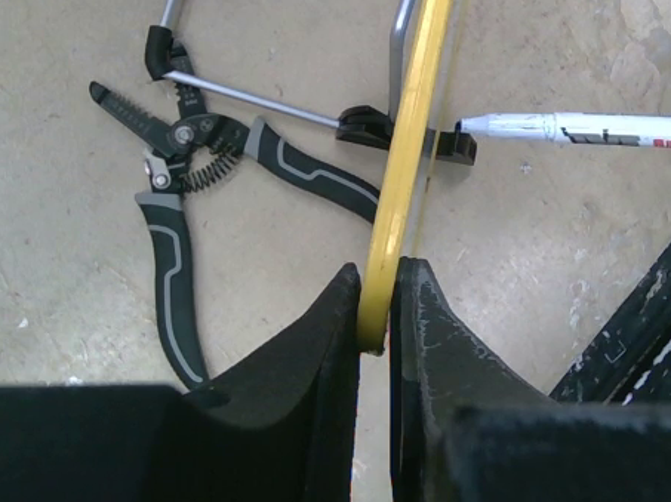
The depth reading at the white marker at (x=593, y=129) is twenty centimetres.
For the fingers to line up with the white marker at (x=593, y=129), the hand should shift six centimetres to the right.
